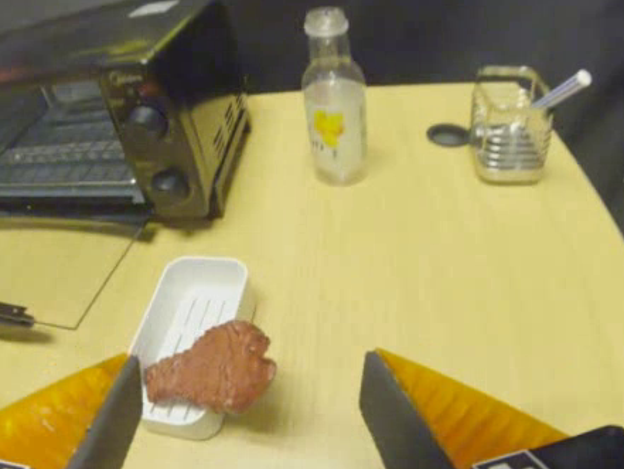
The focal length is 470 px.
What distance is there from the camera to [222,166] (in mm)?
445

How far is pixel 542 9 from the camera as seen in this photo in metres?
0.59

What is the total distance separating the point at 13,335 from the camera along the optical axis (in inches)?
13.45

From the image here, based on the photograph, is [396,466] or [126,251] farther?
[126,251]

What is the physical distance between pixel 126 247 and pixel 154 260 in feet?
0.13

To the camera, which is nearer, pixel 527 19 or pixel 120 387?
pixel 120 387

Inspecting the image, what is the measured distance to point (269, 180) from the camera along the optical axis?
1.608 feet

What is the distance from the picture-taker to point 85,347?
13.11 inches

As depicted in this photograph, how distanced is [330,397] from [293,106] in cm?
47.3

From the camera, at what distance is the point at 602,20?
583 mm

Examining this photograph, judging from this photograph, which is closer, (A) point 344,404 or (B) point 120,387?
(B) point 120,387

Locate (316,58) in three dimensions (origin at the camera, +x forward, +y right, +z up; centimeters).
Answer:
(38.5, 0.8, 17.9)

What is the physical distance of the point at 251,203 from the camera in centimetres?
46.3

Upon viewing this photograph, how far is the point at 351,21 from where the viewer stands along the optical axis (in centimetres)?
65.3

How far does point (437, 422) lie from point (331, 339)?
8.81 inches

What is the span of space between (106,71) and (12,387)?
12.18 inches

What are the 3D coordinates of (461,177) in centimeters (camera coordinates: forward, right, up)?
(46.3, 16.1, 6.4)

